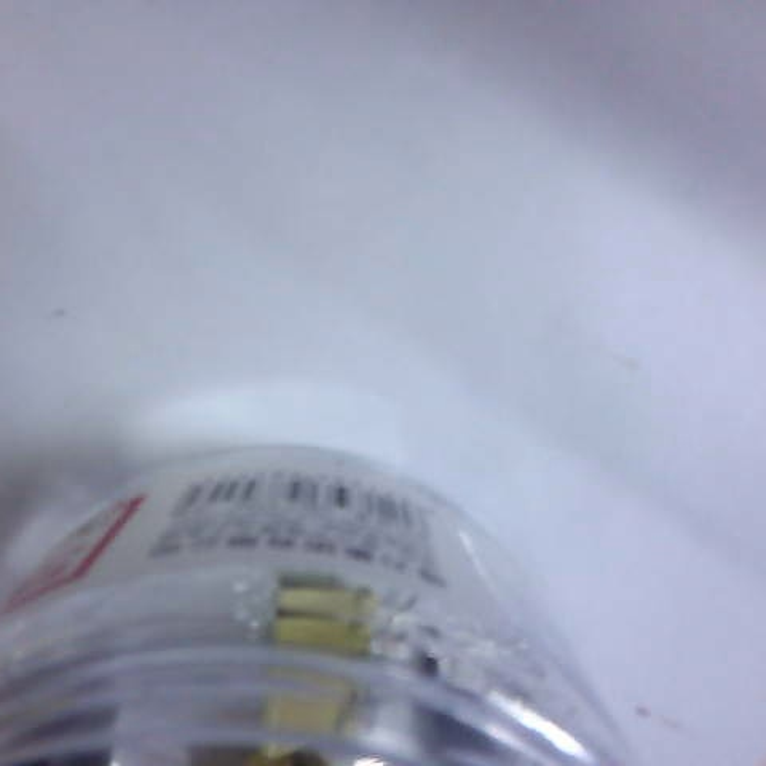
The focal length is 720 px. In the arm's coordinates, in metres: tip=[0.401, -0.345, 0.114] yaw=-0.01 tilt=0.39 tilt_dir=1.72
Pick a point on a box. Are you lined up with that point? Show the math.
Box: at (286, 639)
Spot straight below the gripper: (288, 589)
Offset right in the picture: about 0.006 m
Offset up in the picture: about 0.014 m (measured in the arm's xy plane; from this camera angle, the point appears below the landing spot)
Picture right, in the arm's axes = (cos(yaw), sin(yaw)) = (cos(-0.01), sin(-0.01)) = (1.000, -0.010)
Picture up, in the arm's axes = (-sin(yaw), cos(yaw)) = (0.010, 1.000)
Move = offset right * picture right + offset up * picture up = 0.006 * (1.000, -0.010) + 0.014 * (0.010, 1.000) = (0.006, 0.014) m
Target = tip + move = (0.401, -0.345) + (0.006, 0.014) = (0.407, -0.331) m
Length of the move = sqrt(0.006^2 + 0.014^2) = 0.015 m
Lined up (within 0.02 m)? 0.015 < 0.02, so yes
